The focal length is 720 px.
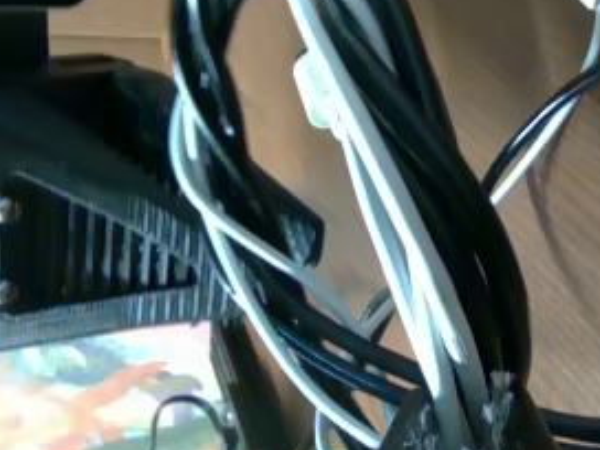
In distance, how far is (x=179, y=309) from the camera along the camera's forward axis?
0.18 m

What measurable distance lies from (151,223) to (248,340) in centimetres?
44.9

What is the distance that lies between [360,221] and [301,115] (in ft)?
0.35

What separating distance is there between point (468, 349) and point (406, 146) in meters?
0.03

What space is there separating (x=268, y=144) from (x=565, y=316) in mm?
327

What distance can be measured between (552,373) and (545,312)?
19 millimetres

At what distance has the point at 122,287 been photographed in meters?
0.18

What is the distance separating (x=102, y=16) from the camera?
860 mm

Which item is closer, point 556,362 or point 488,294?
point 488,294

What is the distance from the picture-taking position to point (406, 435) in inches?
3.21

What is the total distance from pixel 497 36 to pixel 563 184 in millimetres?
57

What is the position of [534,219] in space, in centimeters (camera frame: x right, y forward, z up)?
(7.1, 21.0, 0.2)

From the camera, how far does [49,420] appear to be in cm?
112.0

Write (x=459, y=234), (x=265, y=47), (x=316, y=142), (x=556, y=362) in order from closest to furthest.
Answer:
(x=459, y=234), (x=556, y=362), (x=316, y=142), (x=265, y=47)

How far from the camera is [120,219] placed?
0.18 meters

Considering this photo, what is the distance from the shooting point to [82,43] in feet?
2.85

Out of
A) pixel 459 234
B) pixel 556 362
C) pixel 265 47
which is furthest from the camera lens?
pixel 265 47

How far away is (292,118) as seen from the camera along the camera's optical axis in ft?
1.46

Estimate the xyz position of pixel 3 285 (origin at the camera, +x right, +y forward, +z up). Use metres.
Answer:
(-0.068, 0.186, -0.014)

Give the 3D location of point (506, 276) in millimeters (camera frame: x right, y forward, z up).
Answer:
(29, 98, -7)

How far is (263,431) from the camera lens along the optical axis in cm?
52.7

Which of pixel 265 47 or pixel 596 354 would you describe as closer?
pixel 596 354
